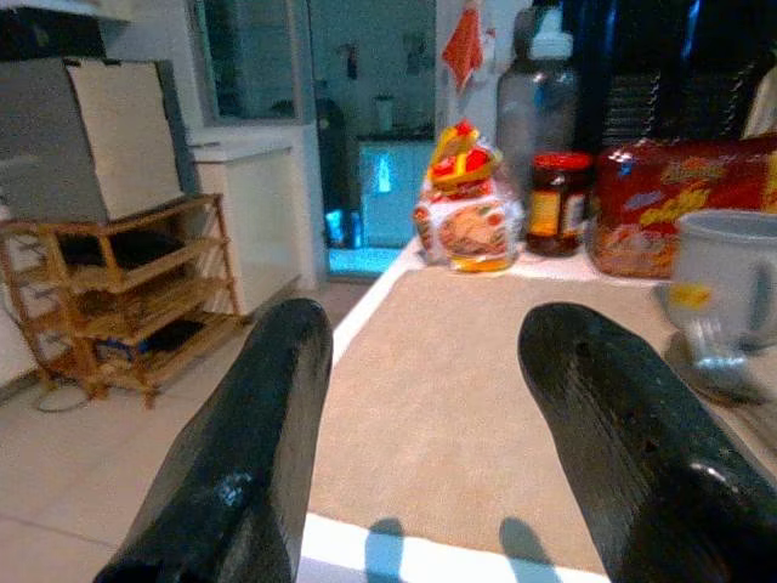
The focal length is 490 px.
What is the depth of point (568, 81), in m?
0.54
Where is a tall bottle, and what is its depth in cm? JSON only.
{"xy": [538, 88], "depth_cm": 54.0}
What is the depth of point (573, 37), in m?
0.59
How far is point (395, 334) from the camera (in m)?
0.38
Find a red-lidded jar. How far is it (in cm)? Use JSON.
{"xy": [562, 176], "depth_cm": 50.9}
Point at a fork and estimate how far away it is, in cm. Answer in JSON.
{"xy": [719, 361], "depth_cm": 29.8}
